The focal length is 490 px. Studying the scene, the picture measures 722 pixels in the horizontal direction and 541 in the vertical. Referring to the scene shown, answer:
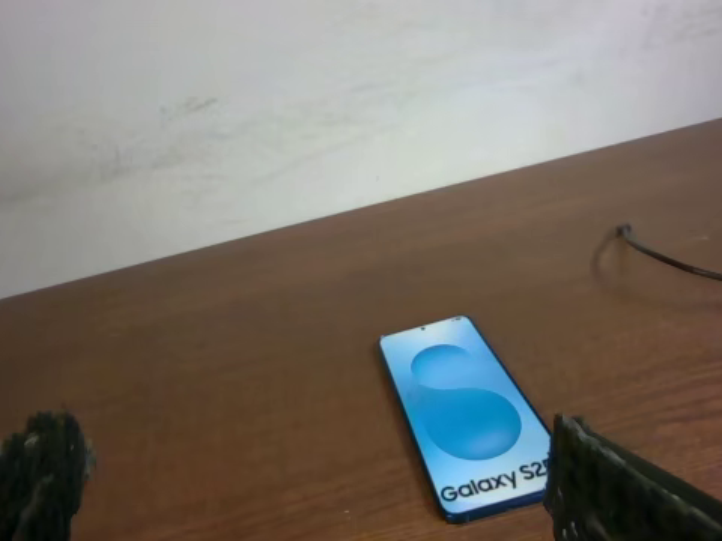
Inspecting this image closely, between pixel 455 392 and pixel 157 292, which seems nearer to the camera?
pixel 455 392

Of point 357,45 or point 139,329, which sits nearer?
point 139,329

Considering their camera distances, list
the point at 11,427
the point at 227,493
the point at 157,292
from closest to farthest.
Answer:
the point at 227,493 < the point at 11,427 < the point at 157,292

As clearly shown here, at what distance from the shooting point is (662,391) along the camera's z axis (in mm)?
311

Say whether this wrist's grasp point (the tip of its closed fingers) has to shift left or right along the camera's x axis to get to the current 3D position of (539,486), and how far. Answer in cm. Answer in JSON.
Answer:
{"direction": "right", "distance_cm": 10.2}

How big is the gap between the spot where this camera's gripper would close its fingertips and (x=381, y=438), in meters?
0.233

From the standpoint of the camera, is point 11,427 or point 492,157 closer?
point 11,427

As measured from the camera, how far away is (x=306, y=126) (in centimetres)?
57.7

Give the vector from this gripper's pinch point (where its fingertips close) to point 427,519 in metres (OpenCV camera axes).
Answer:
(0.043, 0.100, 0.169)

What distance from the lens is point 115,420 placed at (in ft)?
1.215

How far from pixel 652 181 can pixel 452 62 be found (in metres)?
0.259

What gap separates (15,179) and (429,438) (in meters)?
0.544

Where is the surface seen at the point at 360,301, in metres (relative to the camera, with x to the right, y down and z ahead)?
(-0.002, 0.029, 0.456)

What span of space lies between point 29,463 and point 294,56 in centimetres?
53.7

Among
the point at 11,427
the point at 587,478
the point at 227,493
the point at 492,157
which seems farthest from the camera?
the point at 492,157

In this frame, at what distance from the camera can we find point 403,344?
37.8 centimetres

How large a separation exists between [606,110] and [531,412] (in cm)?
49.4

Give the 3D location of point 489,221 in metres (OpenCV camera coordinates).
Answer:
(0.139, -0.053, 0.544)

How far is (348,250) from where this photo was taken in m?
0.547

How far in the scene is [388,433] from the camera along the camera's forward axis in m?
0.318

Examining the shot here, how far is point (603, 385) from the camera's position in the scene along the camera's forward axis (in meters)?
0.323

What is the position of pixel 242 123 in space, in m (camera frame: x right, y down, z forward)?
(-0.138, -0.171, 0.562)

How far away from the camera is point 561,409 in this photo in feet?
1.021

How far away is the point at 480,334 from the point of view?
37.5cm

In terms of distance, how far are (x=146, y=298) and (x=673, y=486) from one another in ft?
1.776

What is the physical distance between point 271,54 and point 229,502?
1.481ft

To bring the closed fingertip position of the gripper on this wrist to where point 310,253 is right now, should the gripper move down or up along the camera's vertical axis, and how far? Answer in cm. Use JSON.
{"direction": "up", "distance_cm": 5.4}
